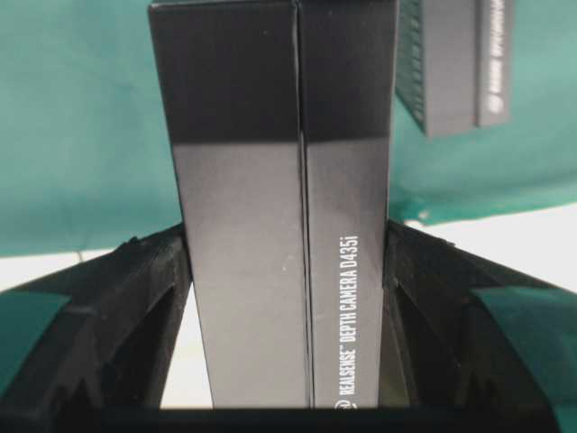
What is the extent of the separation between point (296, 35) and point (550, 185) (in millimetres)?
453

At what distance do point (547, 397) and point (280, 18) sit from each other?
3.50 inches

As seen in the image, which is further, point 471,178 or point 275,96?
point 471,178

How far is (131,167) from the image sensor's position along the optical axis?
450 mm

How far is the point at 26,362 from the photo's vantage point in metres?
0.090

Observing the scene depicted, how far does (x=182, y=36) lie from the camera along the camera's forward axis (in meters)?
0.124

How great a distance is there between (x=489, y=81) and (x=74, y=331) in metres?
0.318

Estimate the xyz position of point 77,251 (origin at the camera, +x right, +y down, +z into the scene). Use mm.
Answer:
(-172, 33, 486)

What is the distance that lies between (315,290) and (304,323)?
0.037ft

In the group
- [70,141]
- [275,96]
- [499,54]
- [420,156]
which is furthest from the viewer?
[420,156]

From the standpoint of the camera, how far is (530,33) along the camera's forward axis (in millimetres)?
434

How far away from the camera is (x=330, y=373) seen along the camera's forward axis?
0.171 m

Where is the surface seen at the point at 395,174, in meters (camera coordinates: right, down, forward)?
(0.096, -0.031, 0.477)

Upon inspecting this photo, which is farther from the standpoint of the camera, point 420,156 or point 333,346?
point 420,156

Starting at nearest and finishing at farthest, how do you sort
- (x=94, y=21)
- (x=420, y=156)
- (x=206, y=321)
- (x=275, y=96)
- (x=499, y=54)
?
(x=275, y=96)
(x=206, y=321)
(x=499, y=54)
(x=94, y=21)
(x=420, y=156)

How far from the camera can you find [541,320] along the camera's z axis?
0.091 metres

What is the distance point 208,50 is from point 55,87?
0.321 m

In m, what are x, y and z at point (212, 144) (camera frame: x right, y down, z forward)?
(-0.016, -0.016, 0.138)

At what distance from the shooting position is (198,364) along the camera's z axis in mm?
581

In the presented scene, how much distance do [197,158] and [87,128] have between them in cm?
31.8

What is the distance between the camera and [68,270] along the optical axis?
0.119m

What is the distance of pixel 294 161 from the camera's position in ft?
0.462

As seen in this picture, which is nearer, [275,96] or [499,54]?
[275,96]
